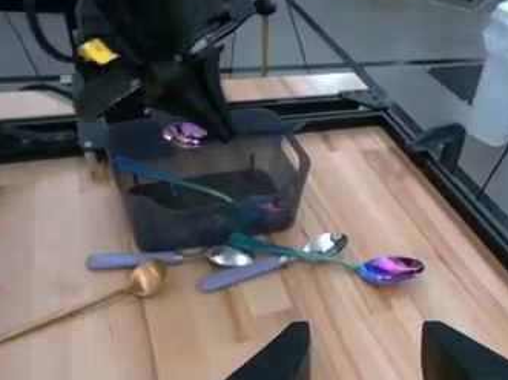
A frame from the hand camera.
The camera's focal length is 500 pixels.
Prompt: The lilac handle located at (223, 279) closer than 20 inches to the fingertips? True or false?
Response: true

Prompt: To get my fingers lined up with the thin handle located at (75, 310), which way and how far do I move sideways?
Response: left by 9.6 inches

Prompt: How far in front of the end effector tip, along its axis, is the gold spoon located at (148, 279)?
Response: around 13.4 inches

Prompt: How far does the gold spoon located at (148, 279) sit to either side of the jaws?
Response: left by 7.2 inches

